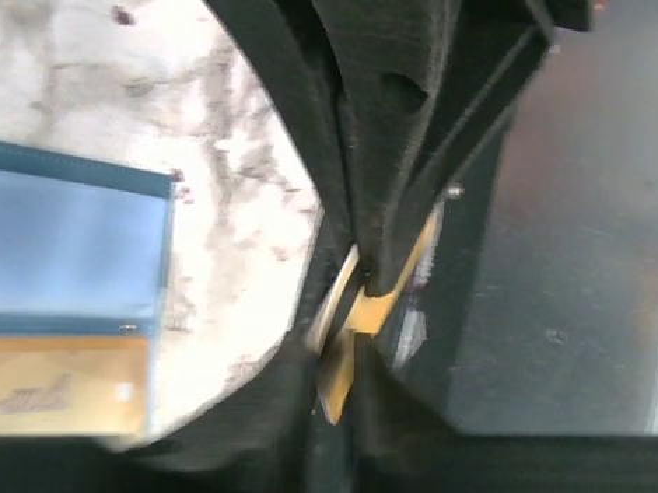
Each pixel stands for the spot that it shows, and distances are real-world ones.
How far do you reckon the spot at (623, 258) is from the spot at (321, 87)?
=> 575 millimetres
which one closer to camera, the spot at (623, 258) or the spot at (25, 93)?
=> The spot at (25, 93)
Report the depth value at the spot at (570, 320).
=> 519 millimetres
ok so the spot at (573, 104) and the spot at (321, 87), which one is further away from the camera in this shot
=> The spot at (573, 104)
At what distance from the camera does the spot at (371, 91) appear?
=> 96 millimetres
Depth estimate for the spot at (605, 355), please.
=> 562 millimetres
